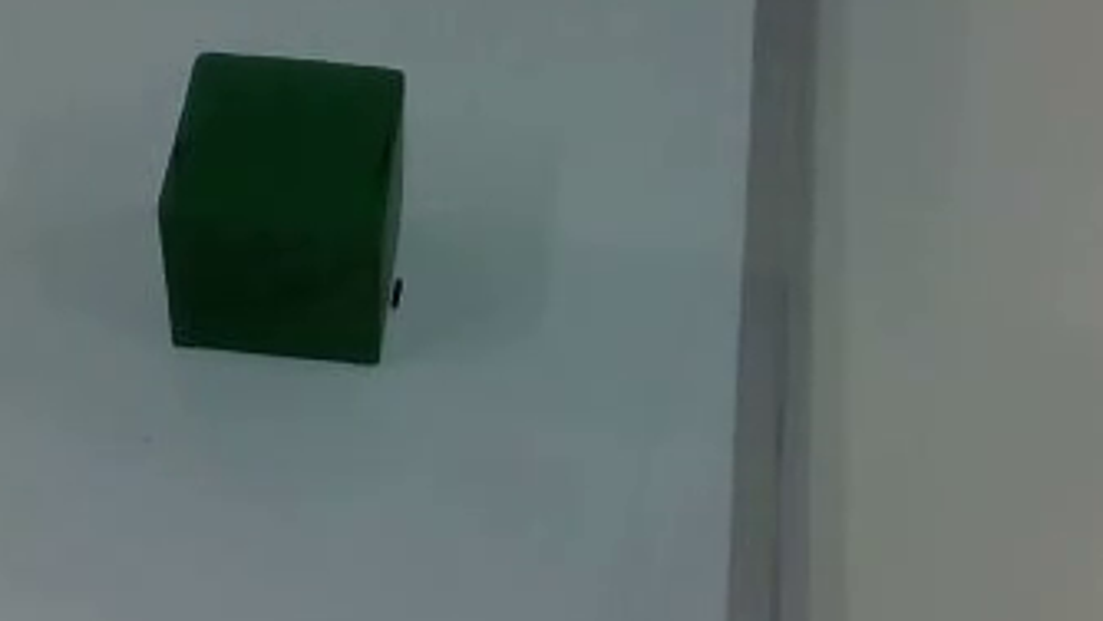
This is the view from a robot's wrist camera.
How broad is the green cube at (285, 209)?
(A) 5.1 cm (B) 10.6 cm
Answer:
(A) 5.1 cm
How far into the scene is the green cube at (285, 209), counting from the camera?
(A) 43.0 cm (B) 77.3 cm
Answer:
(A) 43.0 cm
